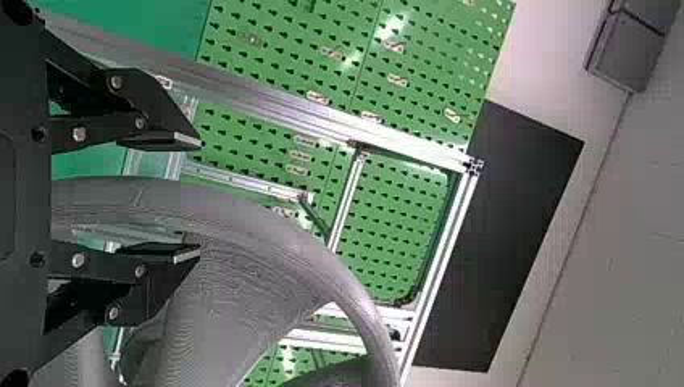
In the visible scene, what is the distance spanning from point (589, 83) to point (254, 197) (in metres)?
1.578

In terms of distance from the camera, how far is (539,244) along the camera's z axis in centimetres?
163.5

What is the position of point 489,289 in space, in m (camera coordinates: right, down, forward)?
(0.689, 0.433, 1.607)

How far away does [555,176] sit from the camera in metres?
1.577

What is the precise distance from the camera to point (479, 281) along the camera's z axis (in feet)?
5.182

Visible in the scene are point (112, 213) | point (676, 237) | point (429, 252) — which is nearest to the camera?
point (112, 213)

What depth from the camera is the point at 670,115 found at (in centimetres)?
149.9

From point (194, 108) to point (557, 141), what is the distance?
1.489 meters

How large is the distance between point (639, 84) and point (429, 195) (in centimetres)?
118.4

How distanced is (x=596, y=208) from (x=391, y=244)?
3.636 ft

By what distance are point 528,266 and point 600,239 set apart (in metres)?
0.362

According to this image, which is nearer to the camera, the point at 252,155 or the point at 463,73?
the point at 252,155

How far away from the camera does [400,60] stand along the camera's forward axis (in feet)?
3.949

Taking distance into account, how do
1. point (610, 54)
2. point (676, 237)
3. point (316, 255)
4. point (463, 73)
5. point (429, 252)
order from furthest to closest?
point (610, 54) > point (676, 237) > point (463, 73) > point (429, 252) > point (316, 255)

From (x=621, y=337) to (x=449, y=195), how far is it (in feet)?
5.356

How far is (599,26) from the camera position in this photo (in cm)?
153.7

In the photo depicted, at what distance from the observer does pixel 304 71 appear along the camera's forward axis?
1.124m

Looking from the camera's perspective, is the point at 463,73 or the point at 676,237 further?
the point at 676,237

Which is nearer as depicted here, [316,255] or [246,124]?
[316,255]

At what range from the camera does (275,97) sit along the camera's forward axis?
1.049ft

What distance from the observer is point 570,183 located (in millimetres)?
1657

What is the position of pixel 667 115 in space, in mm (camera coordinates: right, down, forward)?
(1422, -353, 1507)

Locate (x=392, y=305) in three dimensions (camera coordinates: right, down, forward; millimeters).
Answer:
(60, 127, 404)
